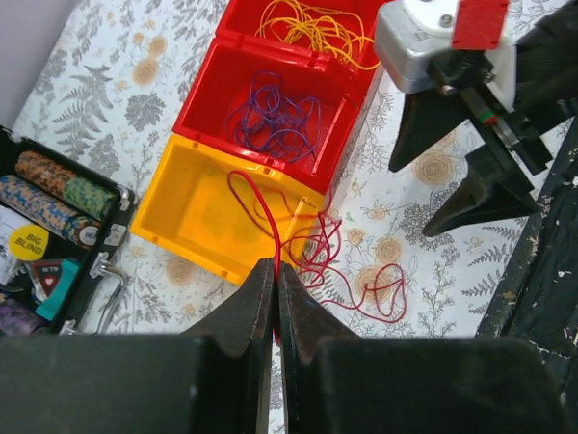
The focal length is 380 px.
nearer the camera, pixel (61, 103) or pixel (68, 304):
pixel (68, 304)
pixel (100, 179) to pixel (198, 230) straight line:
14.7cm
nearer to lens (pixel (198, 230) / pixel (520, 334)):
pixel (520, 334)
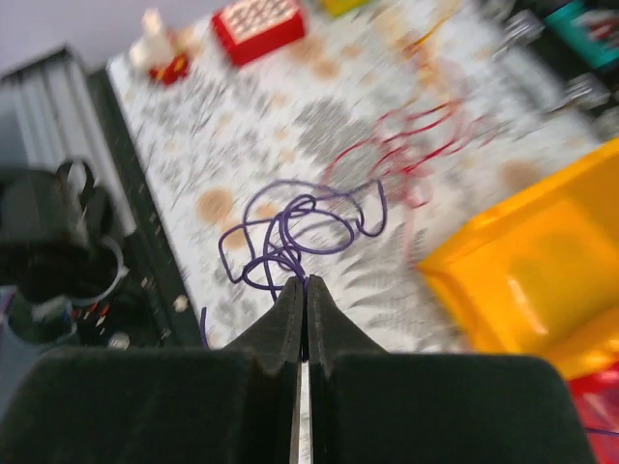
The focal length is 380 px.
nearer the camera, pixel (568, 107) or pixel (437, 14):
pixel (568, 107)
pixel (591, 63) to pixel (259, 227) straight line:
35.6cm
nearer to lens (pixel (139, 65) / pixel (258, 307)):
pixel (258, 307)
